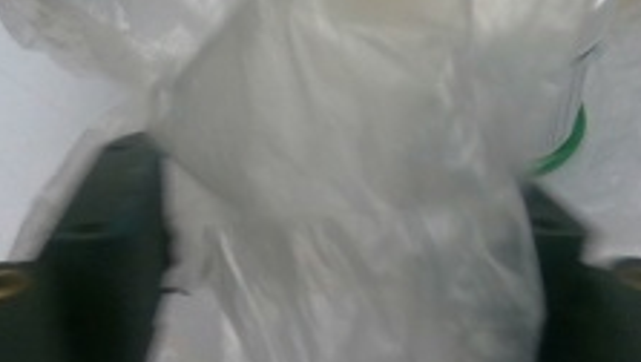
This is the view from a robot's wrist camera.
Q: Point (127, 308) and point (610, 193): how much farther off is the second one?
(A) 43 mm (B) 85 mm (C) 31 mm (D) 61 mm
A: B
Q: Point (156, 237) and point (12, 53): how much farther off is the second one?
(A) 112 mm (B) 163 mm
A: B
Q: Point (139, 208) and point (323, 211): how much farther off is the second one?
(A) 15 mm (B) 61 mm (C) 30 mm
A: C
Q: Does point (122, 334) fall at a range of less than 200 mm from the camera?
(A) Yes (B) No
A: A
